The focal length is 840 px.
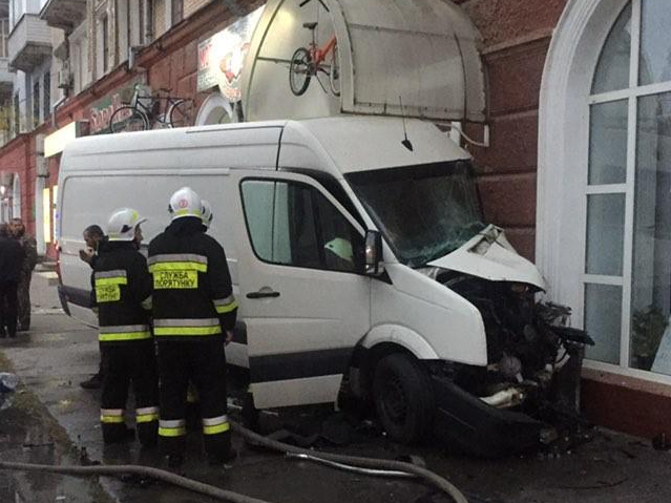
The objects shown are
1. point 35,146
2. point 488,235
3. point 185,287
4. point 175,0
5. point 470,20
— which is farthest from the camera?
point 35,146

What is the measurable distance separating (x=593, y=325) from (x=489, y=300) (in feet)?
5.48

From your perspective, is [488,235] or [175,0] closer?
[488,235]

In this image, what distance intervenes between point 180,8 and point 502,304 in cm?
1215

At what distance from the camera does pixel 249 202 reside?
665cm

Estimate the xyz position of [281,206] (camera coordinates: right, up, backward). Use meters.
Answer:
(-0.42, 0.35, -6.51)

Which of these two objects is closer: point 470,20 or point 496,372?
point 496,372

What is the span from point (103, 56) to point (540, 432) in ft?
60.7

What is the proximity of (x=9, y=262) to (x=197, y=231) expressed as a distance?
6.56 meters

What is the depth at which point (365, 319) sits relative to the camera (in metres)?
6.11

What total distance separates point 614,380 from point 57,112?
73.8ft

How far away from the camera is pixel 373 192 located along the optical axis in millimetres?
6259

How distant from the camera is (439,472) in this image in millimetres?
5522

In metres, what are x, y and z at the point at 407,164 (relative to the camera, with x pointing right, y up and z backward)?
(0.55, 0.67, -6.56)

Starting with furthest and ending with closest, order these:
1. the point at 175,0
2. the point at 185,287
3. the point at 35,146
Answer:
the point at 35,146 > the point at 175,0 > the point at 185,287

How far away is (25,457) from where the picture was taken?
19.5 feet

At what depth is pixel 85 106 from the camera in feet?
73.8

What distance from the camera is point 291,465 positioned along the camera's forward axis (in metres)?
5.69

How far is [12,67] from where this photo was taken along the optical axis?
32.2 metres

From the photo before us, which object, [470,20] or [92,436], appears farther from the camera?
[470,20]

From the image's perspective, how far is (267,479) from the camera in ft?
17.6

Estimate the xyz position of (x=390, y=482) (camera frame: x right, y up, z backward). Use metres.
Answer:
(0.34, -1.45, -5.28)

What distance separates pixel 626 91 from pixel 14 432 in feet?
18.3
